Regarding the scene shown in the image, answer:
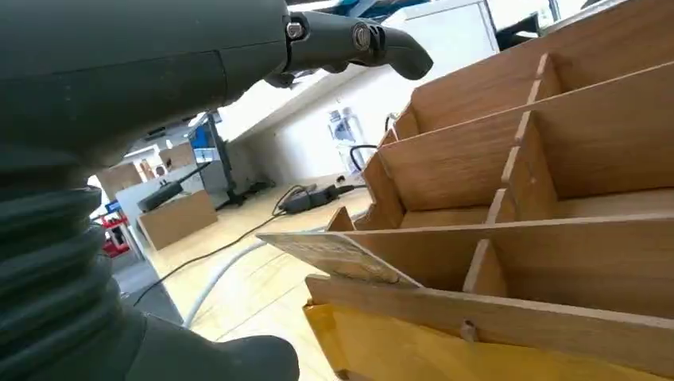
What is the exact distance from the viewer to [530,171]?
0.166 metres

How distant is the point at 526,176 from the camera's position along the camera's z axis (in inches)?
6.31

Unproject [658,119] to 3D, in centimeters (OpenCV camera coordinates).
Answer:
(14.3, -3.3, 15.2)

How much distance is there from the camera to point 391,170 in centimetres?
25.1

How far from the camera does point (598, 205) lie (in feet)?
0.572

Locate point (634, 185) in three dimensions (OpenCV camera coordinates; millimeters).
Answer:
(147, -4, 168)

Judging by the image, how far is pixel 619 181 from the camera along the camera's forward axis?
0.171 m

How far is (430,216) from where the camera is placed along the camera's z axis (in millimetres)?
242

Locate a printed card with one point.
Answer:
(337, 255)

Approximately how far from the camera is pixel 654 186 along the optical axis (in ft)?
0.539

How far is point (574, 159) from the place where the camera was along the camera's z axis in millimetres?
178
